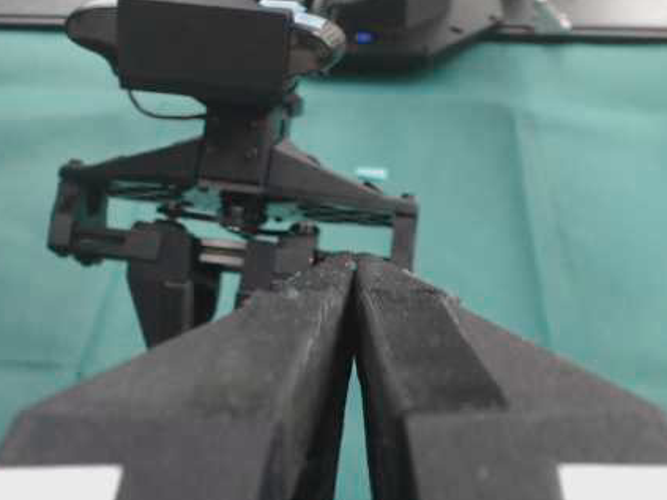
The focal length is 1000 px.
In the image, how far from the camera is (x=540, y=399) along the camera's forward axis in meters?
0.063

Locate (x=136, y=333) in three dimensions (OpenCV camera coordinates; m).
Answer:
(-0.103, 0.043, 0.523)

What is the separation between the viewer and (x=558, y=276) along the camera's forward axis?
0.562 m

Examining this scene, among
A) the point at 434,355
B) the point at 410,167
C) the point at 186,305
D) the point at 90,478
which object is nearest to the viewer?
the point at 90,478

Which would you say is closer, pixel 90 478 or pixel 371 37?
pixel 90 478

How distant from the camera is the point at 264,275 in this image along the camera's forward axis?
13.27 inches

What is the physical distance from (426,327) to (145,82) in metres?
0.272

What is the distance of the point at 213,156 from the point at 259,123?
20 mm

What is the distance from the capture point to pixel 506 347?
7.6cm

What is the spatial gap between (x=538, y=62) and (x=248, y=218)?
44.0cm

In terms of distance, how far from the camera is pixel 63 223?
356 mm

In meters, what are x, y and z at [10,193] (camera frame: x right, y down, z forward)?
(-0.197, -0.035, 0.612)

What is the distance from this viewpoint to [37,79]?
0.714 metres

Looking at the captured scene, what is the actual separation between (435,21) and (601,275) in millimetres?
283

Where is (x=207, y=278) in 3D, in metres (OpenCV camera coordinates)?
(-0.046, 0.010, 0.368)

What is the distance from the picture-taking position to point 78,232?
1.171ft

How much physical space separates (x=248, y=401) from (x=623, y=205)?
58.3 cm

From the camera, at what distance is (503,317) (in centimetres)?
53.4

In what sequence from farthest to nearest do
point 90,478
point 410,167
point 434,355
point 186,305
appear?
1. point 410,167
2. point 186,305
3. point 434,355
4. point 90,478

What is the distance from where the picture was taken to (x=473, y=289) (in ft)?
1.812

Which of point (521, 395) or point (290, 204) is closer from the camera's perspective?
point (521, 395)

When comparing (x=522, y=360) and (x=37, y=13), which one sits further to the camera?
(x=37, y=13)

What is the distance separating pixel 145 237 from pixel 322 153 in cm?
32.2
